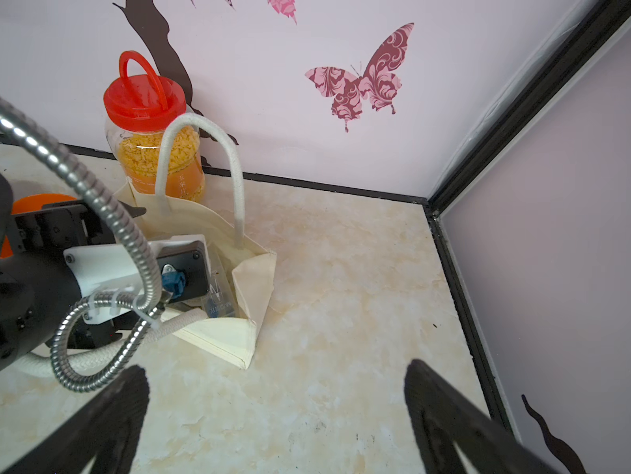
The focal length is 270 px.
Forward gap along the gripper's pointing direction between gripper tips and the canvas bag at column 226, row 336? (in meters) 0.179 m more.
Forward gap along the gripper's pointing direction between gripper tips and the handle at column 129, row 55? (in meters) 0.345 m more.
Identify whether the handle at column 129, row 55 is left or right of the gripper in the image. Easy: left.
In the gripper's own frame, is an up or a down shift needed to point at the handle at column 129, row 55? Shift up.
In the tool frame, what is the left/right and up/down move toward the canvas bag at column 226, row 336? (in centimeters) You'd move 6.5 cm left and 17.4 cm down.
